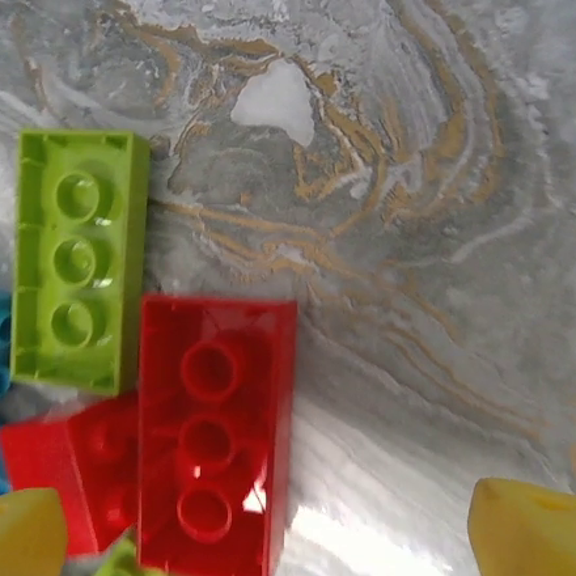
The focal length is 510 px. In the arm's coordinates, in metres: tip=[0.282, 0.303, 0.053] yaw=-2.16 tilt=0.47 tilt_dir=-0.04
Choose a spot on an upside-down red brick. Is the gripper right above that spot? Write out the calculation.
Upside-down red brick: at (214, 439)
Spot straight below the gripper: (291, 467)
Gap right in the picture ~ -0.017 m
Gap up in the picture ~ 0.007 m
Picture right, in the arm's axes = (cos(yaw), sin(yaw)) = (cos(-2.16), sin(-2.16)) = (-0.556, -0.831)
Picture up, in the arm's axes = (-sin(yaw), cos(yaw)) = (0.831, -0.556)
Move = gap right * picture right + gap up * picture up = -0.017 * (-0.556, -0.831) + 0.007 * (0.831, -0.556) = (0.015, 0.010) m
Target = tip + move = (0.282, 0.303) + (0.015, 0.010) = (0.297, 0.313) m
Distance to move = sqrt(0.015**2 + 0.010**2) = 0.018 m
Lined up (within 0.02 m)? 0.018 < 0.02, so yes
